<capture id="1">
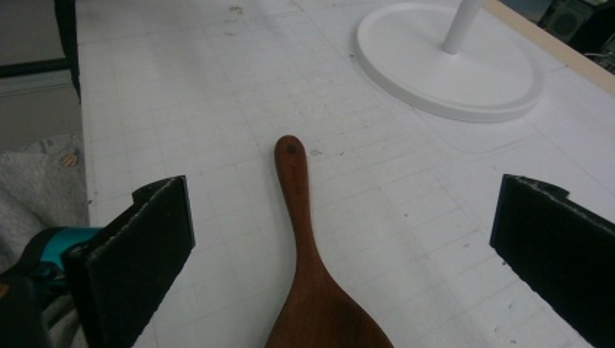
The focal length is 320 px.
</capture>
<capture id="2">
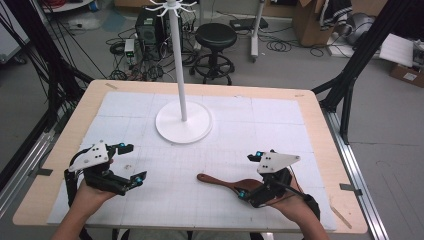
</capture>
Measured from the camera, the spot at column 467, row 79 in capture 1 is 31.7 centimeters away.
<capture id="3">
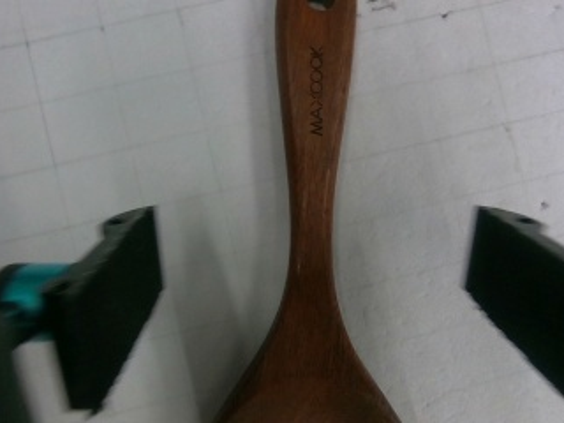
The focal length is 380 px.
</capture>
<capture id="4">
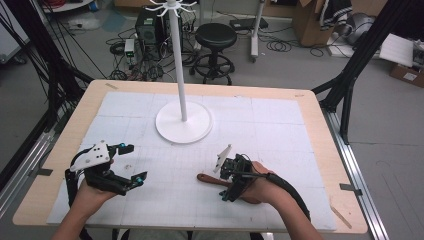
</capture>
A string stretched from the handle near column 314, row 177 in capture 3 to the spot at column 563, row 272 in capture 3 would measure 6.0 centimeters.
